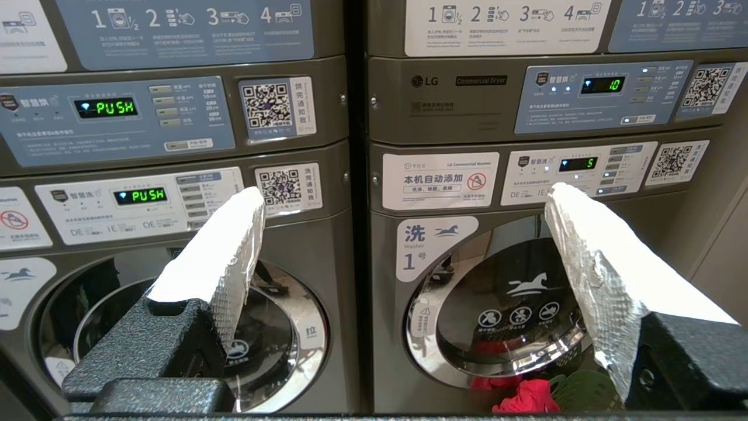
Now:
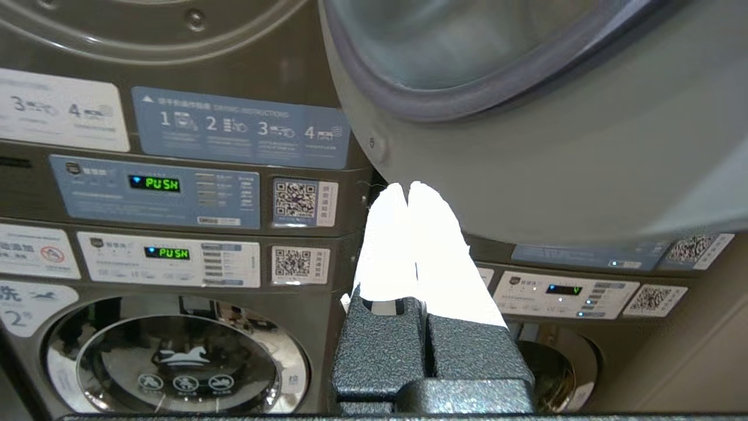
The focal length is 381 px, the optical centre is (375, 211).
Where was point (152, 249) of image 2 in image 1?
[123, 194]
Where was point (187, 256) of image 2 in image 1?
[163, 196]
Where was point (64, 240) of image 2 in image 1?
[22, 199]
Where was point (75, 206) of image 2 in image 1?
[23, 152]
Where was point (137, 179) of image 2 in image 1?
[85, 105]
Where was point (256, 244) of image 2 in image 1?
[236, 169]
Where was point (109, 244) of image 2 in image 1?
[74, 196]
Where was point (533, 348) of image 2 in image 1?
hidden
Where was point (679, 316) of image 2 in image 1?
[705, 180]
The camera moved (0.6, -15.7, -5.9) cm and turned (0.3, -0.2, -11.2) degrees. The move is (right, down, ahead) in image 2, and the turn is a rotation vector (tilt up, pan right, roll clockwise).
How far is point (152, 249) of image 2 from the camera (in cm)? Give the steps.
In image 1: (123, 194)
Lens distortion: small
Without the rotation = (123, 194) rotated by (-0.3, 0.2, 11.2) degrees = (133, 148)
Parallax in y = 148 − 249 = -101 px
Pixels from centre = 148 − 211 = -63 px
Depth = (focal length × move down − pixels from centre × move ahead) / parallax = (381 × (-15.7) − (-63) × (-5.9)) / (-101) = (-5981.7 − 371.7) / (-101) = -6353.4 / (-101) = 62.9 cm
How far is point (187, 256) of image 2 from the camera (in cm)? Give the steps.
In image 1: (163, 196)
Lens distortion: small
Without the rotation = (163, 196) rotated by (-0.3, 0.2, 11.2) degrees = (172, 157)
Parallax in y = 157 − 256 = -99 px
Pixels from centre = 157 − 211 = -54 px
Depth = (focal length × move down − pixels from centre × move ahead) / parallax = (381 × (-15.7) − (-54) × (-5.9)) / (-99) = (-5981.7 − 318.6) / (-99) = -6300.3 / (-99) = 63.6 cm
